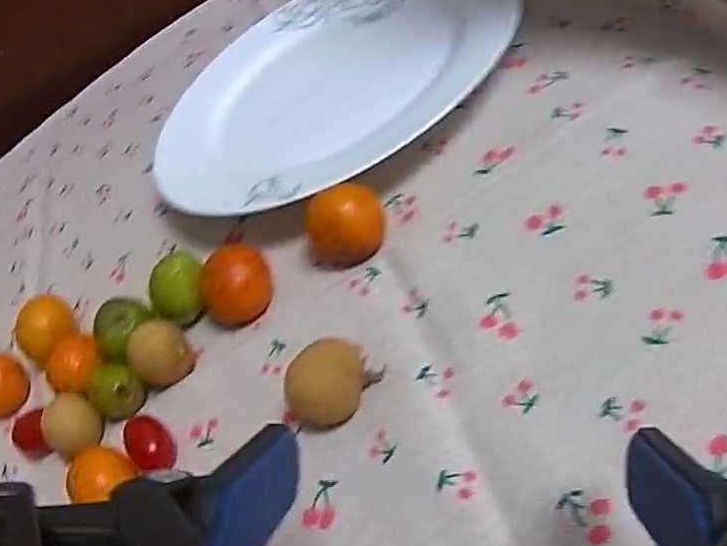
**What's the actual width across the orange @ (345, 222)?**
3.1 cm.

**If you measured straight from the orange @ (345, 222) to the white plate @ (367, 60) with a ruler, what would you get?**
12.7 cm.

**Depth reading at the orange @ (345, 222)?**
27.8 cm.

